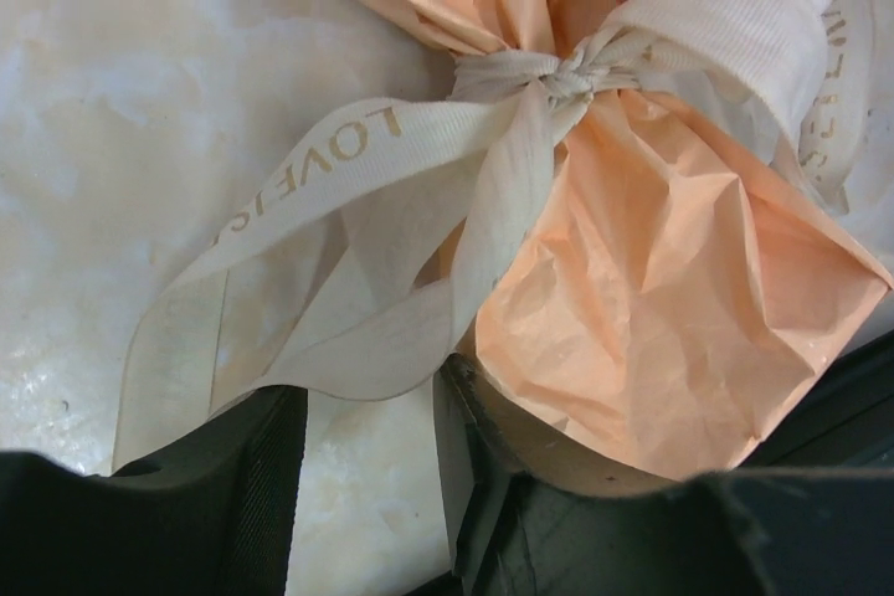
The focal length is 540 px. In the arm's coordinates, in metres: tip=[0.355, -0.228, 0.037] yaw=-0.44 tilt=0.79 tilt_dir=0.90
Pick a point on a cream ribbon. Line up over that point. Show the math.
Cream ribbon: at (380, 328)
Where the gripper would land: (376, 367)
Gap right in the picture ~ -0.006 m
Gap up in the picture ~ 0.016 m
Picture right, in the arm's axes = (cos(yaw), sin(yaw)) = (cos(-0.44), sin(-0.44)) = (0.905, -0.426)
Picture up, in the arm's axes = (-sin(yaw), cos(yaw)) = (0.426, 0.905)
Move = gap right * picture right + gap up * picture up = -0.006 * (0.905, -0.426) + 0.016 * (0.426, 0.905) = (0.001, 0.017) m
Target = tip + move = (0.355, -0.228) + (0.001, 0.017) = (0.356, -0.211) m
Distance to move = sqrt(0.001**2 + 0.017**2) = 0.017 m
Lined up already (within 0.02 m)? 0.017 < 0.02, so yes
